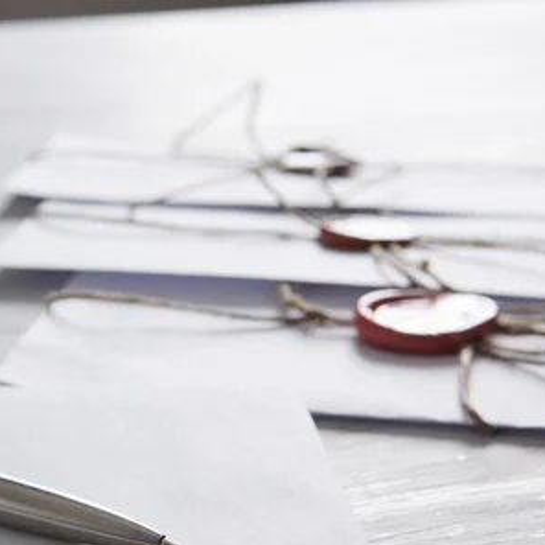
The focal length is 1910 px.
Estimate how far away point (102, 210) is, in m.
0.60
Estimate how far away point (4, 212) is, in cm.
62.8
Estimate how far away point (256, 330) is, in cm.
51.5
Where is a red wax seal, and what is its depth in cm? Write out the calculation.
Pixel: (422, 319)
Opposite edges: (354, 321), (498, 315)
Apparent span = sqrt((498 - 354)^2 + (321 - 315)^2) = 144 px
Actual span ≈ 3.7 cm
Distance = focal length * actual span / apparent span = 1910 * 3.7 / 144 = 49.1 cm
